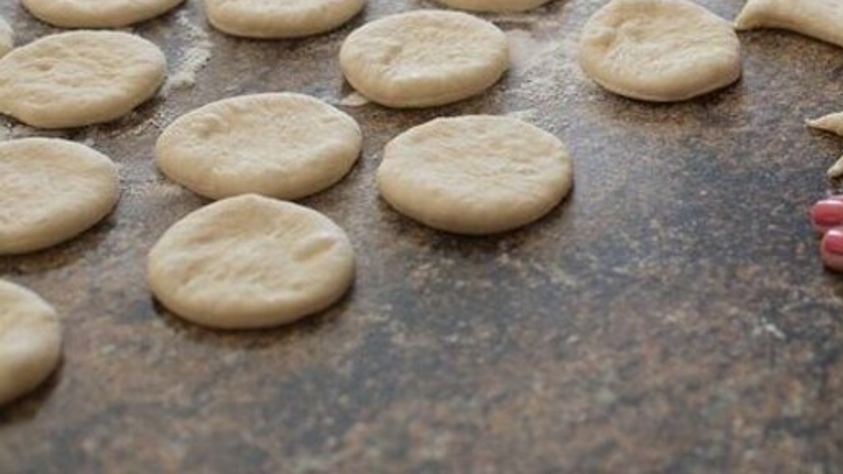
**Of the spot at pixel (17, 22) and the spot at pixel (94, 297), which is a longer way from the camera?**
spot at pixel (17, 22)

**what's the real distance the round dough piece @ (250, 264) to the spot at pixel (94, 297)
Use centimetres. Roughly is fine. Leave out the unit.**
6

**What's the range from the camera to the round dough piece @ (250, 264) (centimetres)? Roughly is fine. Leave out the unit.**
94

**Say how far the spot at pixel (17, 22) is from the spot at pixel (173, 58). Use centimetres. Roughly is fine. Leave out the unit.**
7

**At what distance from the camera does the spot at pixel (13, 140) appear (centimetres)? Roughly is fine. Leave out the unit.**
100

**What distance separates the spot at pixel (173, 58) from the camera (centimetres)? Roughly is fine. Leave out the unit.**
106

